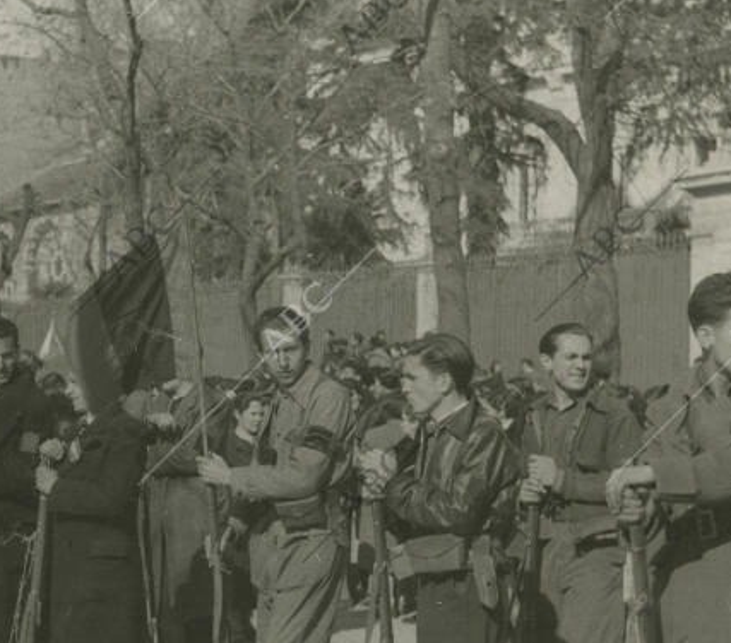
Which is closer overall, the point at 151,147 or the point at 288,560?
the point at 288,560

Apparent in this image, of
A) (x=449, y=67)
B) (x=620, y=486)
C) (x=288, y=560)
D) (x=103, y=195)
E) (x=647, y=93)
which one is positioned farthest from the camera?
(x=103, y=195)

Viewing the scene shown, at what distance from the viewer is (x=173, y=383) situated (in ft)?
25.2

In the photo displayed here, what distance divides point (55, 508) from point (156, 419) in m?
0.55

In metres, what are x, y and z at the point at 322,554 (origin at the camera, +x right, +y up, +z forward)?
(-0.15, -0.81, 5.75)

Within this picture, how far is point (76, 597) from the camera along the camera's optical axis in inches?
260

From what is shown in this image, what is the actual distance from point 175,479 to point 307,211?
11.1 feet

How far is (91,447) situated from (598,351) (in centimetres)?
296

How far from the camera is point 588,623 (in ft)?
20.7

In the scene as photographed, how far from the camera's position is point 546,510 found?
6.43 meters

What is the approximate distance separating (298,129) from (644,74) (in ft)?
7.62

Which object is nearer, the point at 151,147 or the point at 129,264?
the point at 129,264

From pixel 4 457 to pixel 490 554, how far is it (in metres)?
2.70

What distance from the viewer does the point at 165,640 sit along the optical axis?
27.2 ft

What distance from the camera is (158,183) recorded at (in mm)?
11777

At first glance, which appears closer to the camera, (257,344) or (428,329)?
(257,344)

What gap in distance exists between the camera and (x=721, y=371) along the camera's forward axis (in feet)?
16.4

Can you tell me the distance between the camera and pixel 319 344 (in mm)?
9950

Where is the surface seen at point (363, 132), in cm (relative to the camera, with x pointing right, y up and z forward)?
(-1, 119, 1056)

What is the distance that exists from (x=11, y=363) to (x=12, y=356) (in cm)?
3

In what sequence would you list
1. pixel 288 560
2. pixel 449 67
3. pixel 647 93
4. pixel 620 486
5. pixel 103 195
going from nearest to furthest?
pixel 620 486
pixel 288 560
pixel 449 67
pixel 647 93
pixel 103 195

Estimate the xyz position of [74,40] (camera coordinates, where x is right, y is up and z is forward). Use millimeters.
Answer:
(-2014, 1949, 11586)

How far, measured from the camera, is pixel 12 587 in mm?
7207
